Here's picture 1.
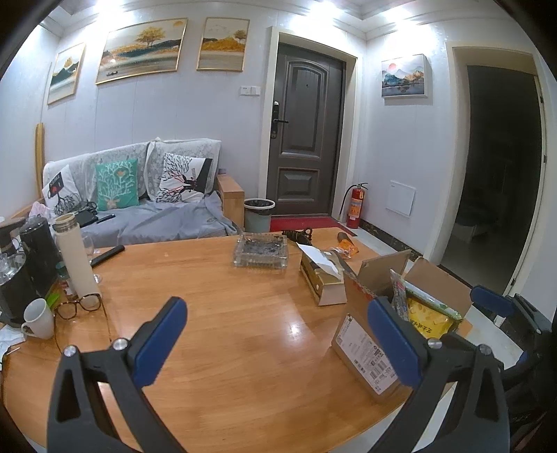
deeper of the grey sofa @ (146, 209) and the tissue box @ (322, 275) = The grey sofa
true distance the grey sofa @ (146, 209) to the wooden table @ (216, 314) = 118cm
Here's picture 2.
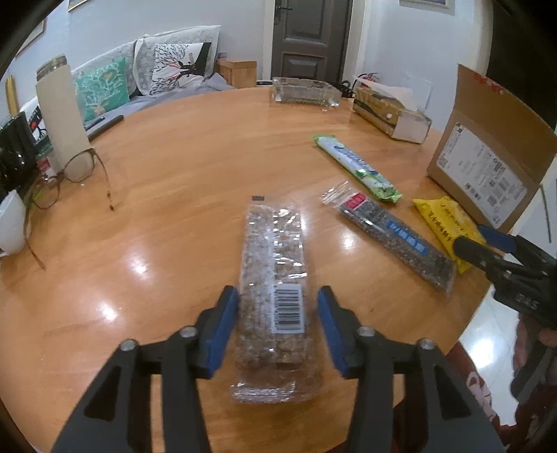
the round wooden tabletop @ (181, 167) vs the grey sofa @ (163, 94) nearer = The round wooden tabletop
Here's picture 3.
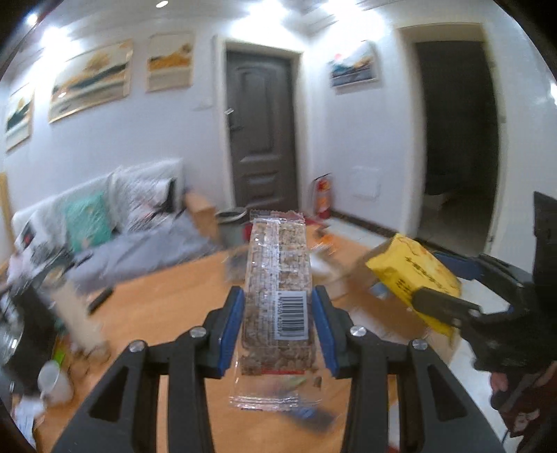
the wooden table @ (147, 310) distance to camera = 46cm
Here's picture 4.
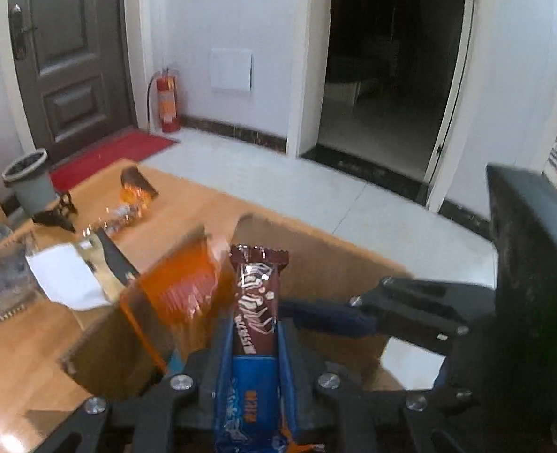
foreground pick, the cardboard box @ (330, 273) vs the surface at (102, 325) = The surface at (102, 325)
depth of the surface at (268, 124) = 175cm
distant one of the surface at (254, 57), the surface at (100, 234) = The surface at (254, 57)
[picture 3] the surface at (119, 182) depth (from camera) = 124cm
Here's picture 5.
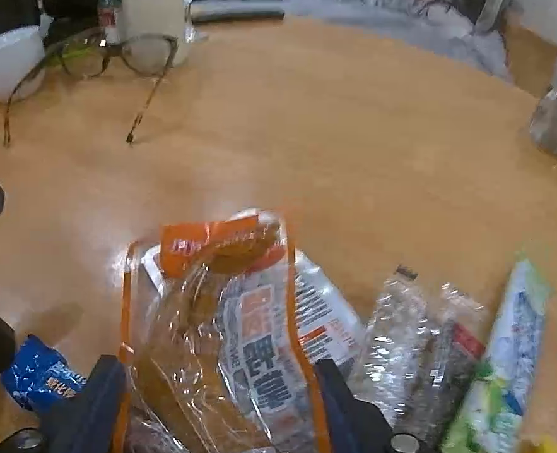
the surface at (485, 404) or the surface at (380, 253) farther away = The surface at (380, 253)
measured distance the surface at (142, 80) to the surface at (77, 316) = 27cm
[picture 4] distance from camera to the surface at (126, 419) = 6cm
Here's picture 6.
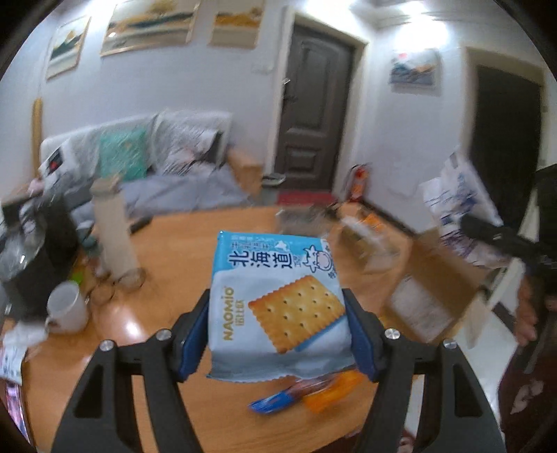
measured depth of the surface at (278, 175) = 183cm
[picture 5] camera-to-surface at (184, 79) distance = 34cm
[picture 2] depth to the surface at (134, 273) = 13cm
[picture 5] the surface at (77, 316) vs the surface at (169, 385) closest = The surface at (169, 385)
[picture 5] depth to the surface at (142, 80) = 34cm
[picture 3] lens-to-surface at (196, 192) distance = 175cm
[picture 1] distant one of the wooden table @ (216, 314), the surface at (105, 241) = The surface at (105, 241)
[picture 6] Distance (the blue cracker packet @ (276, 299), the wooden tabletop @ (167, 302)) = 33cm
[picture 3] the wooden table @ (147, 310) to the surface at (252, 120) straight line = 209cm
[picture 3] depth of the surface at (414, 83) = 116cm
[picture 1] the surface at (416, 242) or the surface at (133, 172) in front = The surface at (133, 172)
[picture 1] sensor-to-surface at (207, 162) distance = 150cm
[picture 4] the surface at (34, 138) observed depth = 131cm
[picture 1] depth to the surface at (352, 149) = 213cm
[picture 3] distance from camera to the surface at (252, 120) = 200cm
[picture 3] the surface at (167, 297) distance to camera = 52cm
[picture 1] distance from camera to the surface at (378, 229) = 209cm
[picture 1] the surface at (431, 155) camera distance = 135cm
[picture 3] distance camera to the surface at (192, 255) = 107cm
